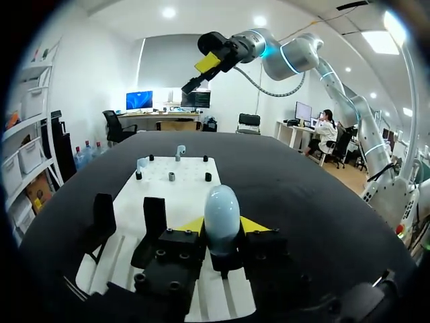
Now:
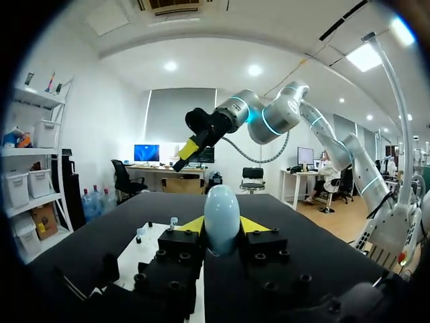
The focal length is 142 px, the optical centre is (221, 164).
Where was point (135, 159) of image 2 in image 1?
[127, 108]
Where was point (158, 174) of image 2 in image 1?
[151, 120]
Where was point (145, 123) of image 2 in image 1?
[138, 71]
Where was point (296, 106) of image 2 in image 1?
[315, 51]
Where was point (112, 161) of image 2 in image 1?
[104, 112]
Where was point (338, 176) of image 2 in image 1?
[334, 139]
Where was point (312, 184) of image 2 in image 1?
[306, 141]
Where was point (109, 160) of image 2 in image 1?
[100, 113]
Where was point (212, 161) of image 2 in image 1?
[207, 106]
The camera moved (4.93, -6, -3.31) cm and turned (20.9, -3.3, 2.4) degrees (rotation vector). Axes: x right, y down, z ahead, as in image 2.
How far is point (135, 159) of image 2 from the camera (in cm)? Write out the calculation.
In image 1: (127, 108)
Lens distortion: too large to triangulate
Depth by eye ≈ 257.7 cm
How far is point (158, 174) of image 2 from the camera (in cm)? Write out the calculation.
In image 1: (151, 120)
Lens distortion: too large to triangulate
Depth by eye ≈ 257.0 cm
